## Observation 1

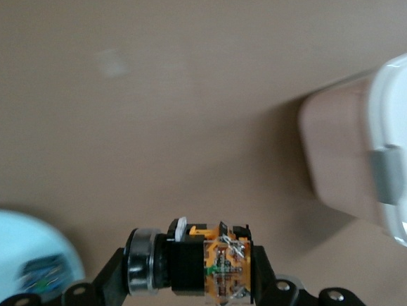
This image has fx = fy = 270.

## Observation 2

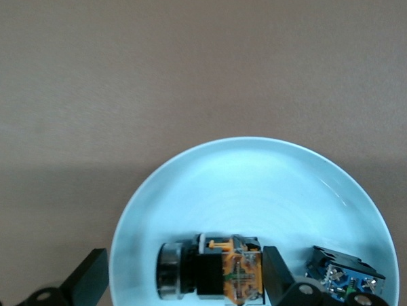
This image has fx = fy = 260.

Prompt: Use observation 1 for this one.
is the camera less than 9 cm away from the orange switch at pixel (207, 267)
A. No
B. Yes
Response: A

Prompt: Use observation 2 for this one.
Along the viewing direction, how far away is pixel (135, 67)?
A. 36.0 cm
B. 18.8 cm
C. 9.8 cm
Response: B

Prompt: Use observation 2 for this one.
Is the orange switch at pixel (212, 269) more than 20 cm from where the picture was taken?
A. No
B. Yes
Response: A

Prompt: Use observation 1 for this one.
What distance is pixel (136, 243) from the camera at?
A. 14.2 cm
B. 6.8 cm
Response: A

